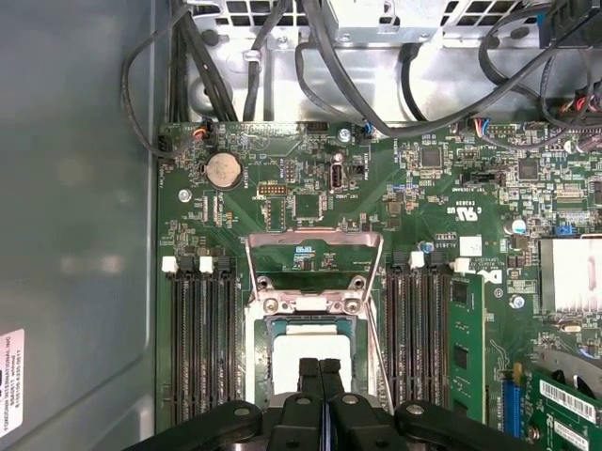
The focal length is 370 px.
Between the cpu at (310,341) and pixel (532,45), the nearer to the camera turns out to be the cpu at (310,341).
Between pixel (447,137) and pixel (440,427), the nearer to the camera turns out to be pixel (440,427).
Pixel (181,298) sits 21.3 centimetres from the camera.
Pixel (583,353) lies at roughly 21.6 centimetres from the camera.
